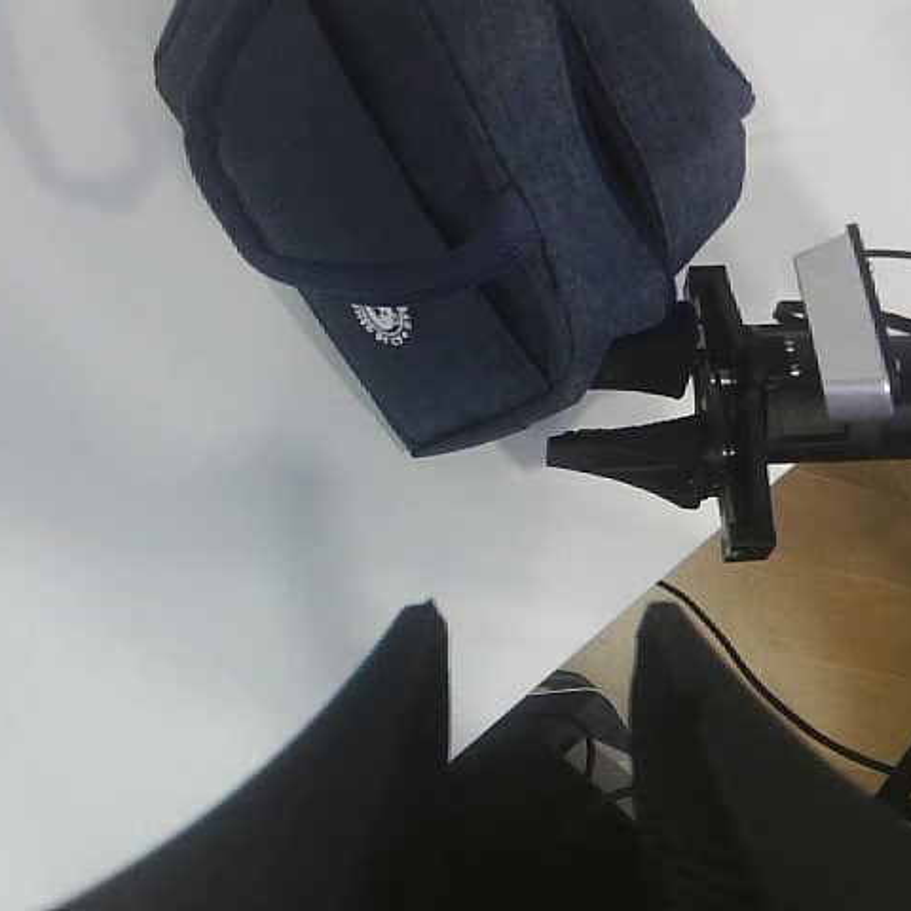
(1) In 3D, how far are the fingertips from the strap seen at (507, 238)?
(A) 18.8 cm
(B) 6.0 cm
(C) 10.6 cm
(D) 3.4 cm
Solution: A
